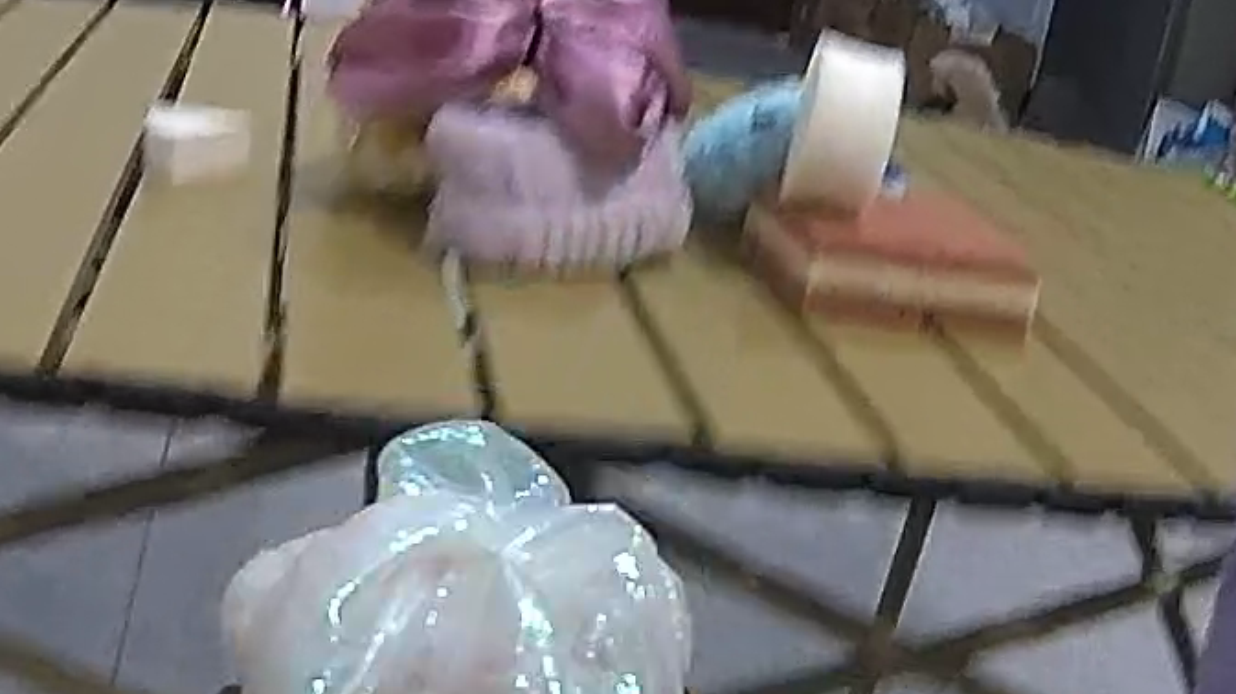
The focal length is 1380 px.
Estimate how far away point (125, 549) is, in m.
1.144
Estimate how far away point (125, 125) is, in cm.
56.6
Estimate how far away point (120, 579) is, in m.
1.106
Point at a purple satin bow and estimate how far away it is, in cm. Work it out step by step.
Location: (450, 17)
Opposite edges: (363, 12), (685, 76)
Apparent size = √((685 - 363)² + (76 - 12)²) = 328 px
True size ≈ 11.4 cm
Distance from the camera = focal length · true size / apparent size = 1380 · 11.4 / 328 = 48.0 cm
